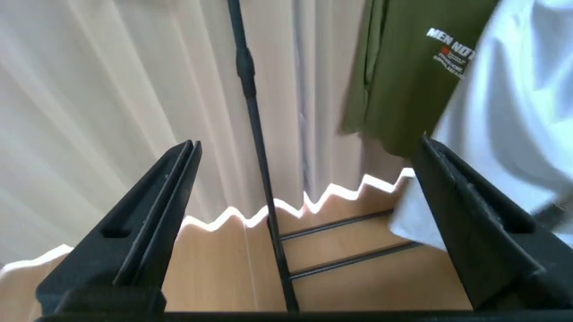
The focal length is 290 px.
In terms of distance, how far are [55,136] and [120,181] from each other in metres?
0.24

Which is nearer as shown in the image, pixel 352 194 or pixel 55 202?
pixel 55 202

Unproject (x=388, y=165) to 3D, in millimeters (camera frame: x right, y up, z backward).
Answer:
(451, -17, -1242)

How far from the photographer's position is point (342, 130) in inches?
42.50

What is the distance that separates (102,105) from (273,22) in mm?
520

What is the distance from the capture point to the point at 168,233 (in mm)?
148

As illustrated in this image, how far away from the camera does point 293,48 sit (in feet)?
2.64

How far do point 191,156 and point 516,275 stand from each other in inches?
6.73

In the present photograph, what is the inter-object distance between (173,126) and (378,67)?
0.64 meters

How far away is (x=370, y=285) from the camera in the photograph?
104.7cm

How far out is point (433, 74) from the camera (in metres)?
0.72

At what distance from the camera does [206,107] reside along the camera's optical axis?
90.1 cm

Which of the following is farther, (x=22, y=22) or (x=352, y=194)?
(x=352, y=194)

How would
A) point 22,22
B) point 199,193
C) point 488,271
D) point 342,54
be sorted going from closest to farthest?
point 488,271 < point 22,22 < point 342,54 < point 199,193

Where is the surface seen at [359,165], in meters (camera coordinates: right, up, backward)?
(0.327, -0.017, -1.236)

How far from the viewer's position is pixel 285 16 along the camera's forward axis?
0.74m

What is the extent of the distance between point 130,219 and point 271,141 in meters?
0.92

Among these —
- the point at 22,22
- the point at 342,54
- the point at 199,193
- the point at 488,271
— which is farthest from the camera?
the point at 199,193

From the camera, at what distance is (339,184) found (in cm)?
131.4

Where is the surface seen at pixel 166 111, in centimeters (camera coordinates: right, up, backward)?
(-34.3, 15.0, -87.0)

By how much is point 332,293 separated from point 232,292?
1.210 feet

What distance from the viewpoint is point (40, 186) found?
3.116ft
